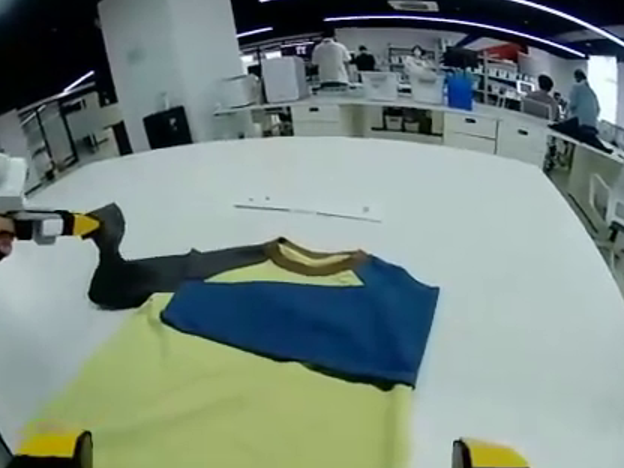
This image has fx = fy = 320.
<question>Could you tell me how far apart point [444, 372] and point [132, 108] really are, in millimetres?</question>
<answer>around 3427 millimetres</answer>
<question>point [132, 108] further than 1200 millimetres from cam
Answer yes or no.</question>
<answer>yes</answer>
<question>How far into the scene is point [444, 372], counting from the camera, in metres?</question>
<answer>around 0.261 metres</answer>
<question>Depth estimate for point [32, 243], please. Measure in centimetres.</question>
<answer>around 64.8 centimetres</answer>
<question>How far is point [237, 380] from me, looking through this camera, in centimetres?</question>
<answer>around 26.6 centimetres</answer>
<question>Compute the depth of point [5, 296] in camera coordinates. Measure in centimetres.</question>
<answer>around 42.7 centimetres</answer>
